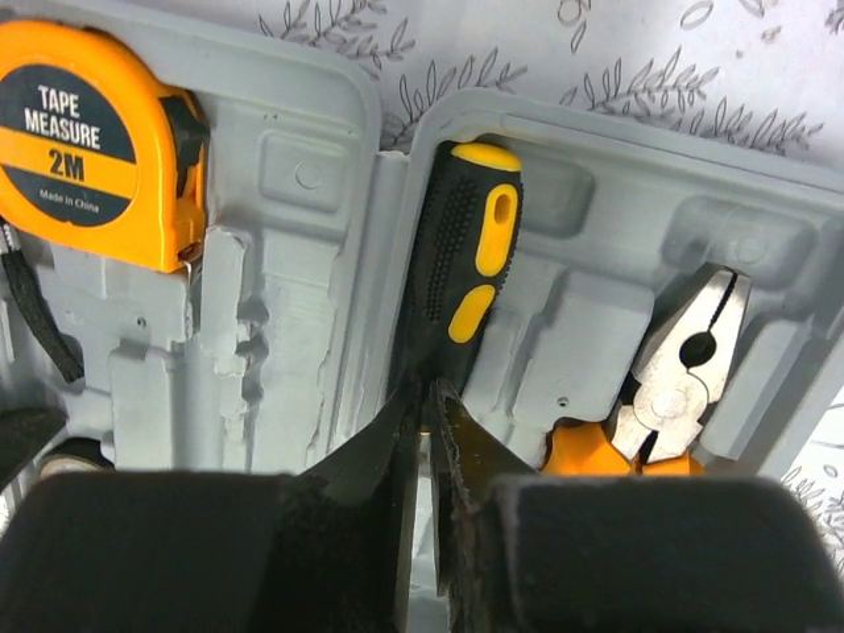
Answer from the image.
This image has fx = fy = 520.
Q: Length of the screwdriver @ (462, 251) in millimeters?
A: Approximately 59mm.
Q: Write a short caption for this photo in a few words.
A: Gripper over a grey tool case
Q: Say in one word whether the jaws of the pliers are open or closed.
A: Closed
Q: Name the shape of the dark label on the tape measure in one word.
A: Circle
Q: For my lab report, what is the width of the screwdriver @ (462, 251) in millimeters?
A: Approximately 24mm.
